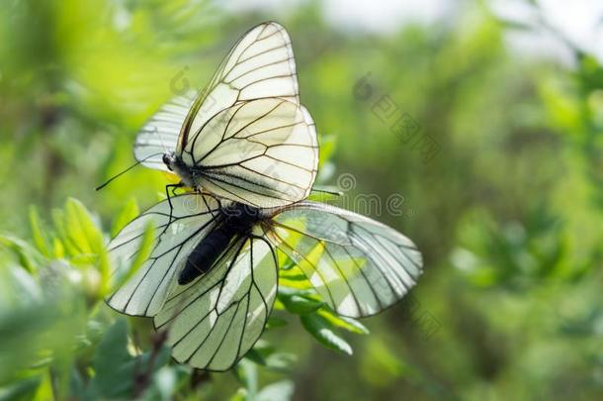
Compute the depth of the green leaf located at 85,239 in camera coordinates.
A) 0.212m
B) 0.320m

A)

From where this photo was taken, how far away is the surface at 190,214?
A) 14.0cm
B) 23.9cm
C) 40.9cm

B)

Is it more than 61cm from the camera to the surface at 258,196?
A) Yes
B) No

B)

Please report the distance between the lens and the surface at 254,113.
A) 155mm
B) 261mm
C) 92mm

B)

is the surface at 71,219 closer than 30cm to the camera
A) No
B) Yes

B)

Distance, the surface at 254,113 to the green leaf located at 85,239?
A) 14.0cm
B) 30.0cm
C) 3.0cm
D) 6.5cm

D)

